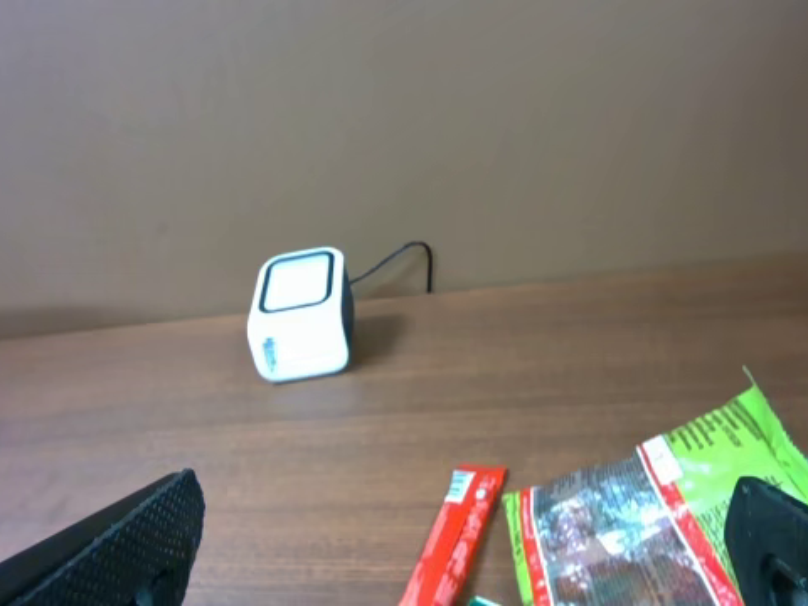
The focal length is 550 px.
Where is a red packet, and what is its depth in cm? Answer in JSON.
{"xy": [445, 561], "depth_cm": 30.1}
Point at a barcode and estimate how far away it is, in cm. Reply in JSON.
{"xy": [463, 477], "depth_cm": 35.8}
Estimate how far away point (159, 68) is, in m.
0.56
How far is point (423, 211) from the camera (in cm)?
60.8
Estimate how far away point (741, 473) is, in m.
0.24
